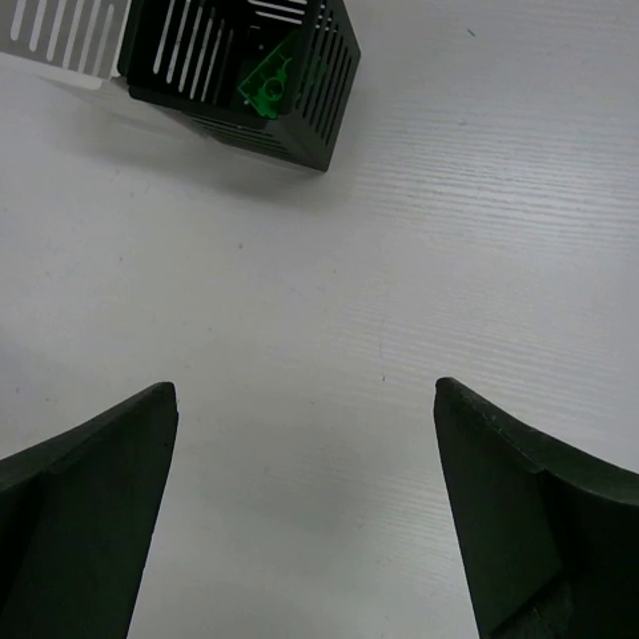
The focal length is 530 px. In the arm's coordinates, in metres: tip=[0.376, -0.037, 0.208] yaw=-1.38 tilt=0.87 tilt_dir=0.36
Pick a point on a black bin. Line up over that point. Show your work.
Black bin: pixel (260, 72)
Where the gripper would land: (375, 347)
Gap right in the picture ≈ -0.062 m
Gap up in the picture ≈ 0.164 m
Picture right, in the arm's axes = (cos(yaw), sin(yaw)) = (cos(-1.38), sin(-1.38)) = (0.190, -0.982)
Picture up, in the arm's axes = (-sin(yaw), cos(yaw)) = (0.982, 0.190)
Move = gap right * picture right + gap up * picture up = -0.062 * (0.190, -0.982) + 0.164 * (0.982, 0.190) = (0.149, 0.092) m
Goal = tip + move = (0.376, -0.037) + (0.149, 0.092) = (0.525, 0.055) m
Length of the move = sqrt(0.149^2 + 0.092^2) = 0.175 m
Already lined up (within 0.02 m)? 0.175 >= 0.02, so no
